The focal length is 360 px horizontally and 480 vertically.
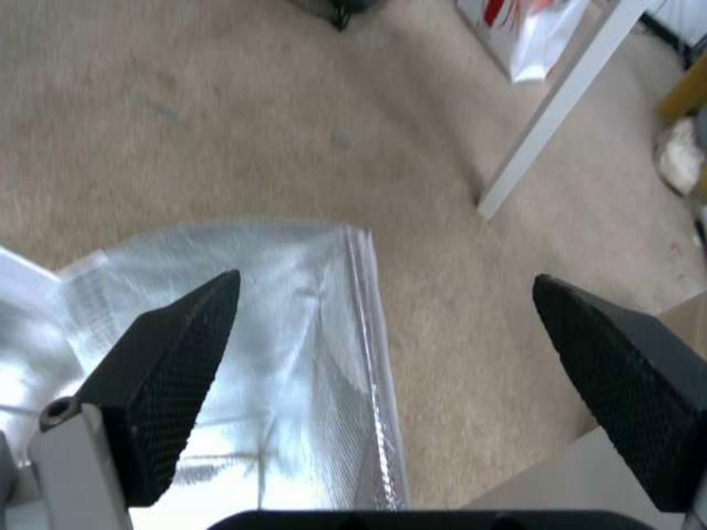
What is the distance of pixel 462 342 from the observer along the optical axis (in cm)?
51.1

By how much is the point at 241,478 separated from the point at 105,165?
1.075 ft

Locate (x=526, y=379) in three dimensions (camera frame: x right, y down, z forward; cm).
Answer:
(25.2, 12.5, 52.2)

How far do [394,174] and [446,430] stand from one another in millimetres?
329

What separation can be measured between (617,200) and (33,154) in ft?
3.732

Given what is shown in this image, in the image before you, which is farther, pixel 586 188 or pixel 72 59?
pixel 586 188

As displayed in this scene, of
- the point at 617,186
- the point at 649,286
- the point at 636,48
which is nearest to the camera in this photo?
the point at 649,286

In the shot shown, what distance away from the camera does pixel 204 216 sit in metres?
0.453

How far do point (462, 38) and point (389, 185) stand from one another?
1.828 ft

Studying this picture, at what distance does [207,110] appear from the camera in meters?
0.530

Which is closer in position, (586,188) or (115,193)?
(115,193)

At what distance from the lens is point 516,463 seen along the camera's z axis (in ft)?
1.508

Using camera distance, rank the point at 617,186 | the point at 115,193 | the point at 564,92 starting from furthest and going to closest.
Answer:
the point at 617,186 > the point at 564,92 > the point at 115,193

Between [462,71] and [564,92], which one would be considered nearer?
[564,92]

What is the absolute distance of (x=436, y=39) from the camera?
905mm

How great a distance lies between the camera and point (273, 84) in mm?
611

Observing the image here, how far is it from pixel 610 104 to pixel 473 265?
94.5 centimetres

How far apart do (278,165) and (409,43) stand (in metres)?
0.488

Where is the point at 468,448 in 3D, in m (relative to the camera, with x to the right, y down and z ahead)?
(0.140, 0.170, 0.441)

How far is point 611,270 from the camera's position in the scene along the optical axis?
0.745 metres

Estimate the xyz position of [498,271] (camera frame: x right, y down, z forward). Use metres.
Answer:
(0.245, 0.007, 0.611)

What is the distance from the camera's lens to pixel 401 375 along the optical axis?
454mm

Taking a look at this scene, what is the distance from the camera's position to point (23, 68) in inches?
17.75
